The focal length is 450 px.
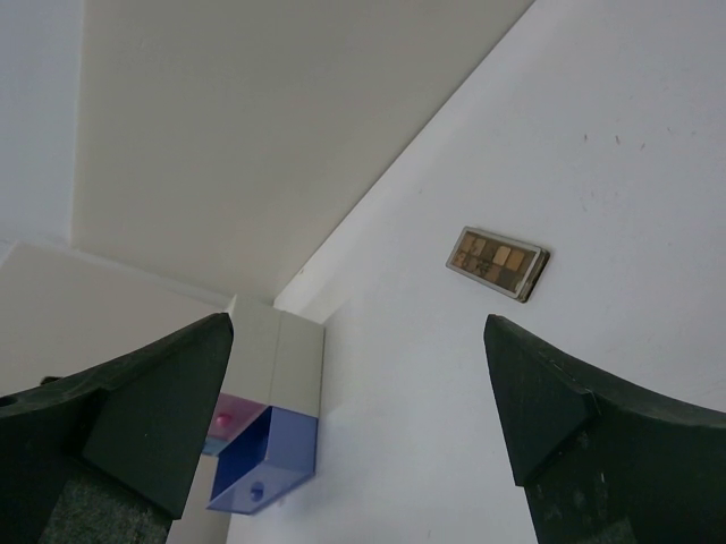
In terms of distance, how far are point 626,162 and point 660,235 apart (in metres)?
0.080

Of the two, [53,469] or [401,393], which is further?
[401,393]

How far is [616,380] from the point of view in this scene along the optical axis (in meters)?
0.088

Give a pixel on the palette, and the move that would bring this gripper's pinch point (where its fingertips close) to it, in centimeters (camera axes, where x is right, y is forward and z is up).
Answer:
[496,262], offset (12.8, 29.2, 2.6)

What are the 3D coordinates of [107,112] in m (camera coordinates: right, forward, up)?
(-0.444, 0.735, 0.261)

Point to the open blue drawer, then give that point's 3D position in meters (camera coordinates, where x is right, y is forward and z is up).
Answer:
(267, 459), at (-0.137, 0.573, -0.247)

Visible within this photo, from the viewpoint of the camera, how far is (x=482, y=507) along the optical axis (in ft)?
1.150

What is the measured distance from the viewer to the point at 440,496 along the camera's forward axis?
0.393 meters

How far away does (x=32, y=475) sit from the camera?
0.218 feet

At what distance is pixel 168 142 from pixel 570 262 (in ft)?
2.300

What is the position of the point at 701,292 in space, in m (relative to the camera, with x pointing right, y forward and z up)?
(0.205, 0.274, -0.015)

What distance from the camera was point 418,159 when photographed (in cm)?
71.4

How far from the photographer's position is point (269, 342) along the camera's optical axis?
0.682 metres

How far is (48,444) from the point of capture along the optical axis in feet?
0.227

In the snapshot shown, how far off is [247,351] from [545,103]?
507mm

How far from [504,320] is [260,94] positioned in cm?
68.3

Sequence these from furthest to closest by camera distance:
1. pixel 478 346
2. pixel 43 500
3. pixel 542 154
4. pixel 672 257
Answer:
pixel 542 154
pixel 478 346
pixel 672 257
pixel 43 500

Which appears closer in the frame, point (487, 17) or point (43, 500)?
point (43, 500)

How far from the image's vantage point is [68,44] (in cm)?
66.7
